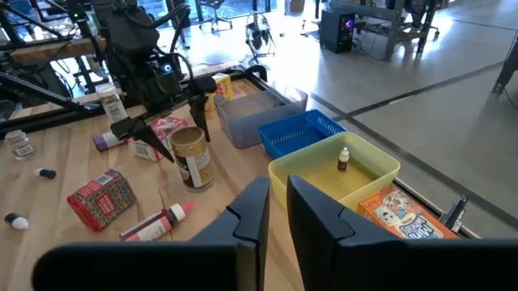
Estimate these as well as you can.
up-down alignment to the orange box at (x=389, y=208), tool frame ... 0.161 m down
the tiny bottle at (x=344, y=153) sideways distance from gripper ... 0.148 m to the right
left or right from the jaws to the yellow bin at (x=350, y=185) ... right
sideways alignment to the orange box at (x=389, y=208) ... 0.178 m to the right
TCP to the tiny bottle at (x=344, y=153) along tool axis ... 0.350 m
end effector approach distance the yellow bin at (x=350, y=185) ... 0.321 m
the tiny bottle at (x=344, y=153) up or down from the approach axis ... down
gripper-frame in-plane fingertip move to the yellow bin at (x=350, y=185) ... 0.156 m to the right and 0.179 m down
